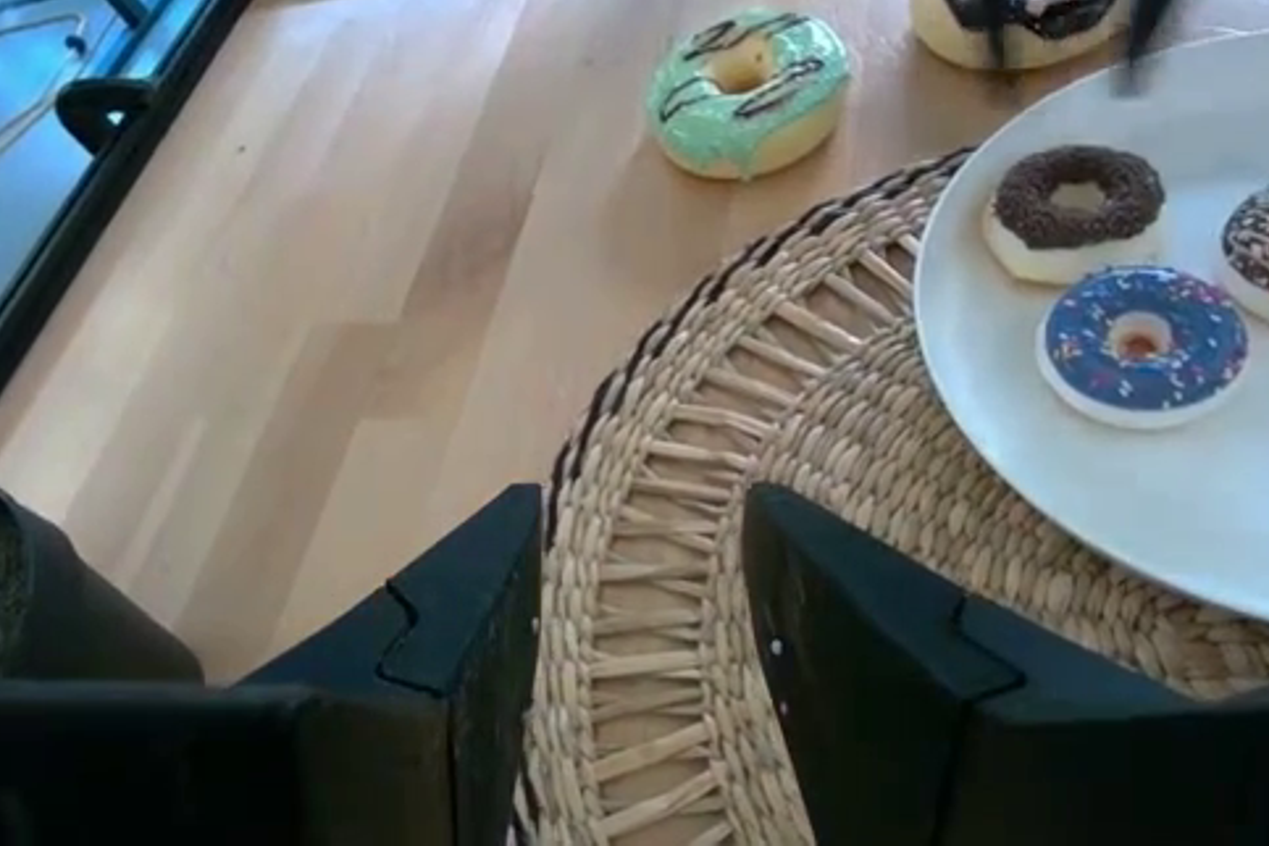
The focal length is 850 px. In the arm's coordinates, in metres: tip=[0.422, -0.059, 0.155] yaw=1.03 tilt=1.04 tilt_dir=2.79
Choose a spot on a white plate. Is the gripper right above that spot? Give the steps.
White plate: at (1251, 492)
Where the gripper would land: (763, 796)
Offset right in the image ≈ 0.138 m
Offset up in the image ≈ 0.060 m
Image right, in the arm's axes = (cos(yaw), sin(yaw)) = (cos(1.03), sin(1.03)) = (0.515, 0.857)
Image up, in the arm's axes = (-sin(yaw), cos(yaw)) = (-0.857, 0.515)
Move = offset right × image right + offset up × image up = 0.138 × (0.515, 0.857) + 0.060 × (-0.857, 0.515) = (0.020, 0.149) m
Goal = tip + move = (0.422, -0.059) + (0.020, 0.149) = (0.442, 0.090) m
Length of the move = √(0.020² + 0.149²) = 0.150 m
Lined up (within 0.02 m)? 0.150 ≥ 0.02, so no
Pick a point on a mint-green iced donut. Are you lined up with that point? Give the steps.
Mint-green iced donut: at (750, 93)
Where the gripper would land: (763, 796)
Offset right in the image ≈ 0.038 m
Offset up in the image ≈ 0.250 m
Image right, in the arm's axes = (cos(yaw), sin(yaw)) = (cos(1.03), sin(1.03)) = (0.515, 0.857)
Image up, in the arm's axes = (-sin(yaw), cos(yaw)) = (-0.857, 0.515)
Move = offset right × image right + offset up × image up = 0.038 × (0.515, 0.857) + 0.250 × (-0.857, 0.515) = (-0.195, 0.161) m
Goal = tip + move = (0.422, -0.059) + (-0.195, 0.161) = (0.227, 0.102) m
Length of the move = √((-0.195)² + 0.161²) = 0.253 m
Lined up (within 0.02 m)? 0.253 ≥ 0.02, so no
